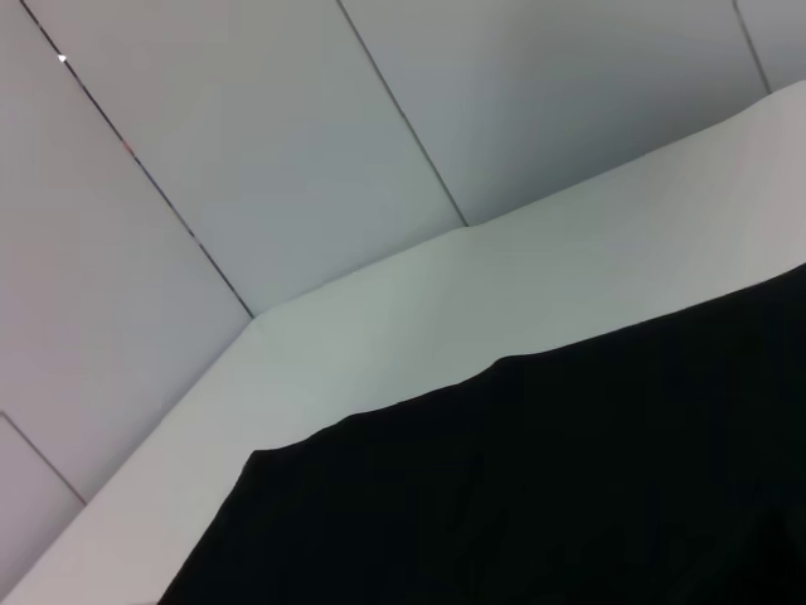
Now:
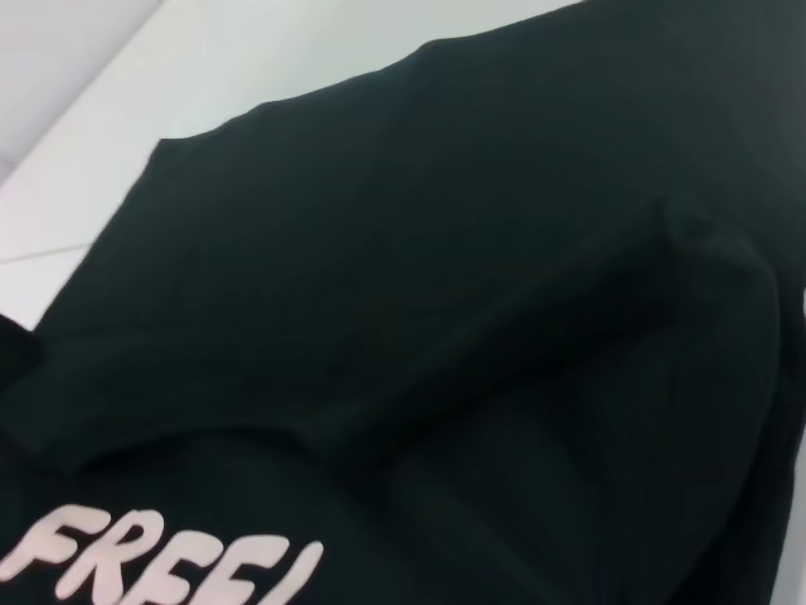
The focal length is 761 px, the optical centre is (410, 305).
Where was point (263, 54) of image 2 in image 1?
[328, 401]
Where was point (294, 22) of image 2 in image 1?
[357, 368]
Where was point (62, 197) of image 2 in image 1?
[118, 548]
